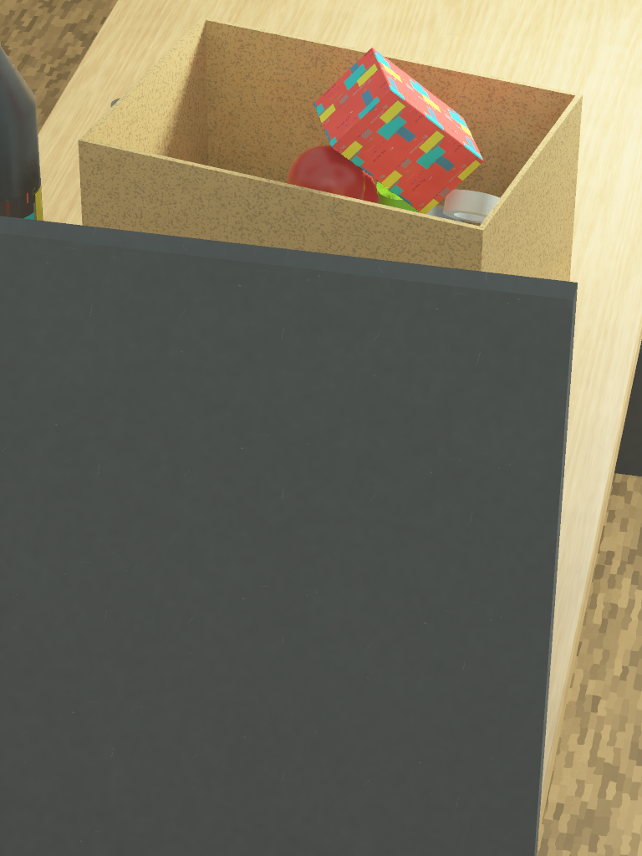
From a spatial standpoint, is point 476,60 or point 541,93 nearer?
point 541,93

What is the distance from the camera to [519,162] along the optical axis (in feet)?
8.50

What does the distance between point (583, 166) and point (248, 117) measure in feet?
1.26

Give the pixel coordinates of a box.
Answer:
[398, 131]

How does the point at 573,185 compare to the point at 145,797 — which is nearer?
the point at 145,797

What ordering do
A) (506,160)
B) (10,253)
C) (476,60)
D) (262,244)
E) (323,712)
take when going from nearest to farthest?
(10,253) → (323,712) → (262,244) → (506,160) → (476,60)

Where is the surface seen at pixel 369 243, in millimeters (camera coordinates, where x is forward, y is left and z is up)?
(2389, -41, 158)

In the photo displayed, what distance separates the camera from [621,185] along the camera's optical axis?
2.83m

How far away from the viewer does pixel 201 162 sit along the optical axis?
8.912 feet

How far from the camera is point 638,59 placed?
3.06m

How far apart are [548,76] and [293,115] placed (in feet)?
1.50

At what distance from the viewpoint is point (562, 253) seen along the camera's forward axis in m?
2.60

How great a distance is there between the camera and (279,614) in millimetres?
1849

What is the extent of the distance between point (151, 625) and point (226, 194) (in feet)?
2.10

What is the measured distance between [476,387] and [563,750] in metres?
1.84

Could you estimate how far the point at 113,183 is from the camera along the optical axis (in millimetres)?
2465

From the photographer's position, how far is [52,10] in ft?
16.89

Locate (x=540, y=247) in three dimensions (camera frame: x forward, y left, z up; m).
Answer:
(2.517, -0.198, 0.163)
